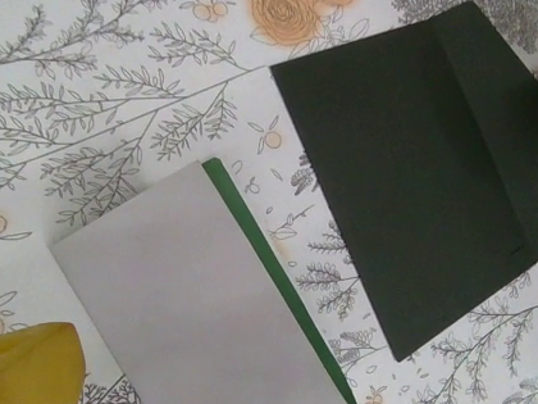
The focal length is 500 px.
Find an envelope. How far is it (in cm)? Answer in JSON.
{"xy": [420, 191], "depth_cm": 29.6}
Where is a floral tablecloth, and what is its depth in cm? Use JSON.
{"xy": [87, 44], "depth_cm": 23.7}
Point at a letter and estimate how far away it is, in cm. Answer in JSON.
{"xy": [190, 327], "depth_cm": 20.4}
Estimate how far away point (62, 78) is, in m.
0.229
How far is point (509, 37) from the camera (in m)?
0.359
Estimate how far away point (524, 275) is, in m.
0.319
